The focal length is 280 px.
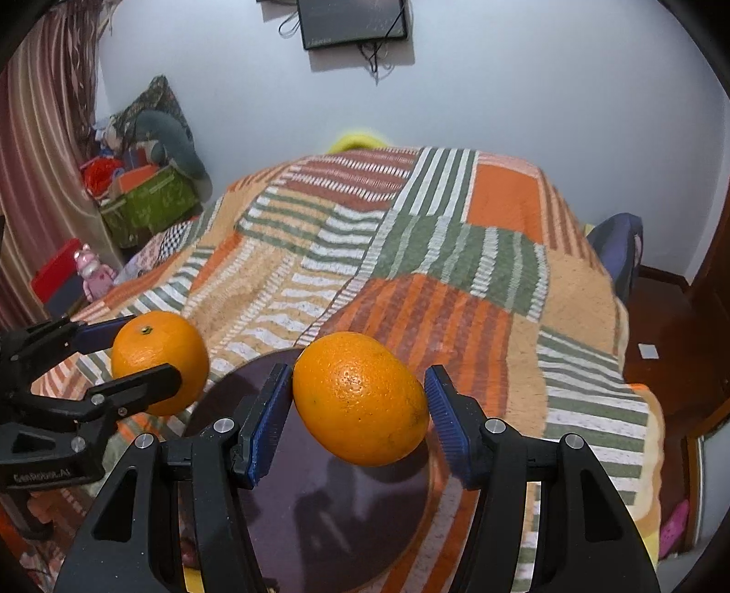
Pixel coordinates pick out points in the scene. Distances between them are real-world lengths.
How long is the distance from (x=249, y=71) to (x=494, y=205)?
48.47 inches

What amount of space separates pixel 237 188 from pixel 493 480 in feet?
1.774

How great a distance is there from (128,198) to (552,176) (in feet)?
6.314

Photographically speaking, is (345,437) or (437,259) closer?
(345,437)

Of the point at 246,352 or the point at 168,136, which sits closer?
the point at 246,352

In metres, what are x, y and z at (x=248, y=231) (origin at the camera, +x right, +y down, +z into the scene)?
(-0.163, -0.092, 0.367)

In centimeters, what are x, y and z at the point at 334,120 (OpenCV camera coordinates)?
(-12.3, -74.3, 102.8)

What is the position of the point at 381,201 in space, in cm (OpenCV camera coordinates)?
(2.5, -13.9, 40.0)

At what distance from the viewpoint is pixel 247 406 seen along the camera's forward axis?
0.085m

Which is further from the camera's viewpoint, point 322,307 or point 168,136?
point 168,136

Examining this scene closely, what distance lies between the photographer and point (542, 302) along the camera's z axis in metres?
0.266

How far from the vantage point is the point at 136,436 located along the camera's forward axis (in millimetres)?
189

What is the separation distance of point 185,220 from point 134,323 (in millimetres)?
1603

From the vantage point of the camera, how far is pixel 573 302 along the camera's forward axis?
26.3cm

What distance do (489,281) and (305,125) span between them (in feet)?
3.756

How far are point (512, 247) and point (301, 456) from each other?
0.990ft

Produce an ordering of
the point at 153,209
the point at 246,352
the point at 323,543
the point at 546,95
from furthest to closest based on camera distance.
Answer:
the point at 153,209
the point at 546,95
the point at 246,352
the point at 323,543

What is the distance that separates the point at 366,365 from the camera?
10.1cm

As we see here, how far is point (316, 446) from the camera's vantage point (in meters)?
0.178

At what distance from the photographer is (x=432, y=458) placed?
5.96 inches

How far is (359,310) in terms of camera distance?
26.6 centimetres

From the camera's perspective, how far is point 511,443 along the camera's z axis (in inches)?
2.51

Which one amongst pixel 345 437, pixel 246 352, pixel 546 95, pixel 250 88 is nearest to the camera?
pixel 345 437
